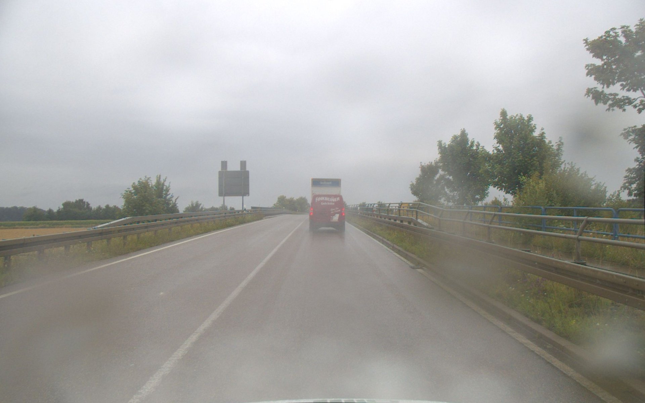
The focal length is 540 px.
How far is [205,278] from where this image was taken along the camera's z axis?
417 inches

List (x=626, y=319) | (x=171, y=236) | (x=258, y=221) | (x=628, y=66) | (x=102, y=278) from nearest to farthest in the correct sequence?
1. (x=626, y=319)
2. (x=102, y=278)
3. (x=628, y=66)
4. (x=171, y=236)
5. (x=258, y=221)

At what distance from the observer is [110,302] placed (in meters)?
8.00

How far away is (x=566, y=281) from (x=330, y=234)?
1993 centimetres

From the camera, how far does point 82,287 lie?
30.7 feet

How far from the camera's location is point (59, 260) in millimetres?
11556

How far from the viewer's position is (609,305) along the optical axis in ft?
22.0

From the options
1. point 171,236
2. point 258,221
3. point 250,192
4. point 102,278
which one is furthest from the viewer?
point 250,192

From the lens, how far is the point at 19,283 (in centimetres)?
991

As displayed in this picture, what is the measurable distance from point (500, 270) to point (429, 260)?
348cm

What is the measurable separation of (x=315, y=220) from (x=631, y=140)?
14.4 metres

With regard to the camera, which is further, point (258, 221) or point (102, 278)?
point (258, 221)

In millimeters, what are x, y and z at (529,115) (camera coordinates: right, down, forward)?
(10096, -3936, 27179)

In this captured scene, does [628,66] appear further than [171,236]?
No

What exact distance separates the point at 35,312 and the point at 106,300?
3.51 ft

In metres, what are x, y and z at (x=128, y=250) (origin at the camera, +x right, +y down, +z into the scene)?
(-5.54, 1.38, 15.10)

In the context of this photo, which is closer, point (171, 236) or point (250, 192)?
point (171, 236)

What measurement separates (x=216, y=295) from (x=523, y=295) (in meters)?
4.67

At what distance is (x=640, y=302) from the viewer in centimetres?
545

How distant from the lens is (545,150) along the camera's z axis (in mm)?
26375

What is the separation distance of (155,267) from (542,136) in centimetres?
2008

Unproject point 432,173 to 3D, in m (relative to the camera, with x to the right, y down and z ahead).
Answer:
(11.36, -2.54, 58.91)

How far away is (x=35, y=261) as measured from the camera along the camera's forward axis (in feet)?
36.6
